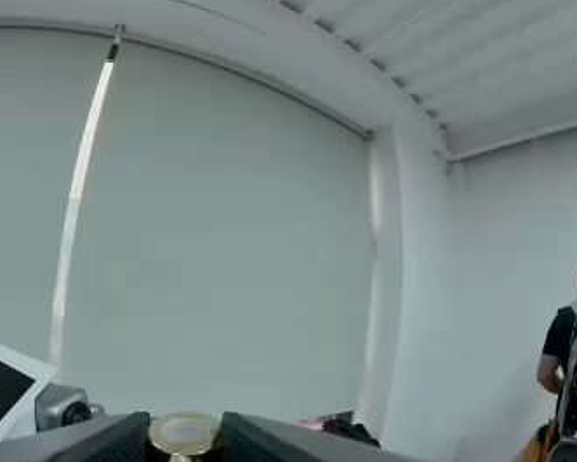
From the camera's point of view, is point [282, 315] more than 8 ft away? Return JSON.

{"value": false}

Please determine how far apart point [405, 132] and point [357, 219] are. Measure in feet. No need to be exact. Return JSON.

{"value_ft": 3}

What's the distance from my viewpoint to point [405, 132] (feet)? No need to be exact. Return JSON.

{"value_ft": 7}

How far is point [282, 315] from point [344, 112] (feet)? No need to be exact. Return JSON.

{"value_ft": 5}

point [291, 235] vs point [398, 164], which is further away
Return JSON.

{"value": "point [398, 164]"}

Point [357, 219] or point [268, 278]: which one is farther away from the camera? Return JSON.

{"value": "point [357, 219]"}

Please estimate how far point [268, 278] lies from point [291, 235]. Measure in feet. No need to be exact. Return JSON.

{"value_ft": 1}

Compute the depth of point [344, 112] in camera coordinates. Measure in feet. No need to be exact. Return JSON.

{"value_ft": 6}

